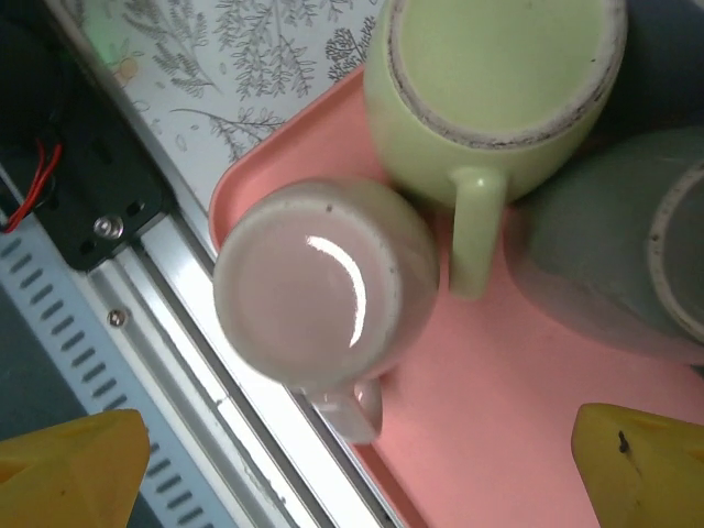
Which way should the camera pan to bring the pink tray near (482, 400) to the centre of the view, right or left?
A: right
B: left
A: right
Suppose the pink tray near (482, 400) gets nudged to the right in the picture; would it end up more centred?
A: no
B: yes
A: no
